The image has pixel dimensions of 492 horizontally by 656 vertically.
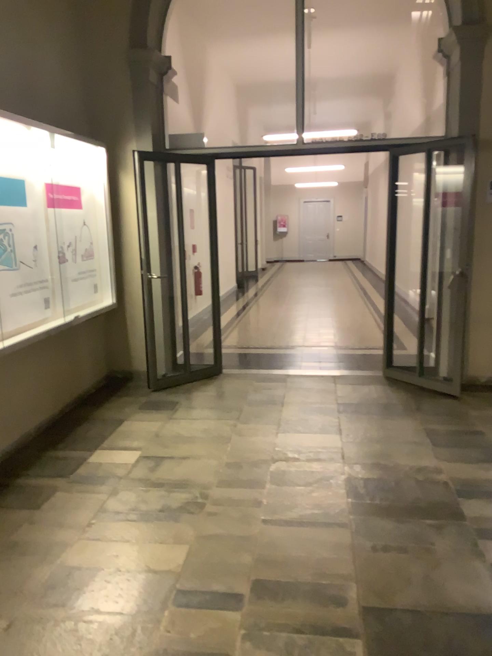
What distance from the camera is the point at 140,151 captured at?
4.60 meters

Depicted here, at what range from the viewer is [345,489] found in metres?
3.05

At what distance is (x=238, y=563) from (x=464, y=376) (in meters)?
3.08

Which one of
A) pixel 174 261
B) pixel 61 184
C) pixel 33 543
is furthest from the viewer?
pixel 174 261

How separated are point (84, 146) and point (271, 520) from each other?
3.17 m

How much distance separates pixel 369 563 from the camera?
2375 millimetres

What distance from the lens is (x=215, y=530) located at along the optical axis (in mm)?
2693

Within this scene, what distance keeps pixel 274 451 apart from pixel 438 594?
155 centimetres

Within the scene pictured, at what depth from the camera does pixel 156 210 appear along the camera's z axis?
182 inches

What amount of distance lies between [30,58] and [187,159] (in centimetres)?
152

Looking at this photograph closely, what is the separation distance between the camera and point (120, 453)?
362 centimetres

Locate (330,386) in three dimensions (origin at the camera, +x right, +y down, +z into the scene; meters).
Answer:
(0.78, 0.60, 4.90)

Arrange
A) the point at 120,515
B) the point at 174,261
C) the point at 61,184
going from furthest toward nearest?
the point at 174,261 → the point at 61,184 → the point at 120,515

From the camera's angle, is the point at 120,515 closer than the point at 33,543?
No

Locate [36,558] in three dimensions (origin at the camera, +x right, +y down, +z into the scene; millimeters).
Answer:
(-977, 1111, 2506)

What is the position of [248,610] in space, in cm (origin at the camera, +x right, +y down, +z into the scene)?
(1, 115, 213)

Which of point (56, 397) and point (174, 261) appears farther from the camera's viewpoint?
point (174, 261)

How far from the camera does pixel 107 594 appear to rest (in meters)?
2.25

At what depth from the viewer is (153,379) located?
4969 mm

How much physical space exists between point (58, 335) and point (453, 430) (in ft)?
9.79

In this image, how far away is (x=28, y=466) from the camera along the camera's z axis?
11.5 ft

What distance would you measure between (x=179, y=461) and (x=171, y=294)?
75.4 inches

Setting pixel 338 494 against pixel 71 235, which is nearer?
pixel 338 494
